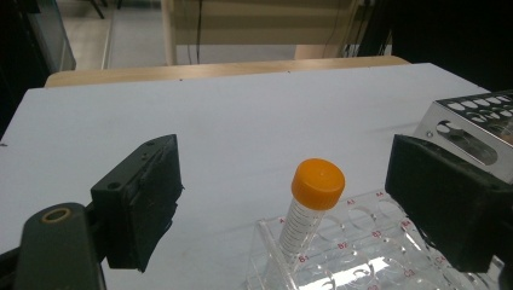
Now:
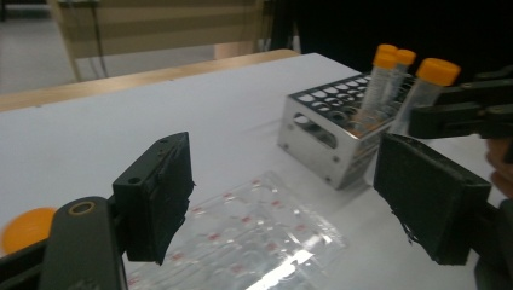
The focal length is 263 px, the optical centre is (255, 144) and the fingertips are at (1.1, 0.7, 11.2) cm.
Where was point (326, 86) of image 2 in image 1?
[474, 97]
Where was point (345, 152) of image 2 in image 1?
[507, 170]
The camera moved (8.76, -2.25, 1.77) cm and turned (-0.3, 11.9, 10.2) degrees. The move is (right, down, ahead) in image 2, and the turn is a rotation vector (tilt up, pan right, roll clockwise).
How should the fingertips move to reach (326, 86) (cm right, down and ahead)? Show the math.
Match in image 1: (474, 97)
Lens distortion: small
Corrected for the turn = (474, 97) rotated by (0.3, -11.9, -10.2) degrees = (385, 73)
Shift in x = 385 - 326 = 59 px
Pixels from centre = 385 - 255 = 130 px
Depth = (focal length × move right - pixels from centre × move ahead) / shift = (263 × 8.76 - 130 × 1.77) / 59 = (2303.88 - 230.1) / 59 = 2073.78 / 59 = 35.1 cm
Right of the camera = (x - centre x) × depth / focal length = (326 - 255) × 35.1 / 263 = 9.5 cm
Down from the camera = (y - centre y) × depth / focal length = (86 - 144) × 35.1 / 263 = -7.7 cm
Offset = (right, down, depth) - fingertips = (9.5, -7.7, 35.1) - (1.1, 0.7, 11.2) = (8.4, -8.4, 23.9) cm
Between the fingers? no
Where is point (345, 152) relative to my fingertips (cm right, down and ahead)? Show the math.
Match in image 1: (507, 170)
Lens distortion: small
Corrected for the turn = (507, 170) rotated by (0.3, -11.9, -10.2) degrees = (419, 131)
Shift in x = 419 - 345 = 74 px
Pixels from centre = 419 - 255 = 164 px
Depth = (focal length × move right - pixels from centre × move ahead) / shift = (263 × 8.76 - 164 × 1.77) / 74 = (2303.88 - 290.28) / 74 = 2013.6 / 74 = 27.2 cm
Right of the camera = (x - centre x) × depth / focal length = (345 - 255) × 27.2 / 263 = 9.3 cm
Down from the camera = (y - centre y) × depth / focal length = (152 - 144) × 27.2 / 263 = 0.8 cm
Offset = (right, down, depth) - fingertips = (9.3, 0.8, 27.2) - (1.1, 0.7, 11.2) = (8.2, 0.1, 16.0) cm
Between the fingers? no
